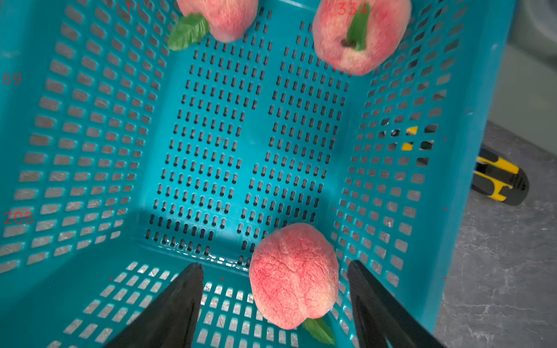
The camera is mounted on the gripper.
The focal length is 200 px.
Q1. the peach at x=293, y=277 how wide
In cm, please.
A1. 7.2

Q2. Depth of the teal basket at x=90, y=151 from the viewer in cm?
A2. 14.8

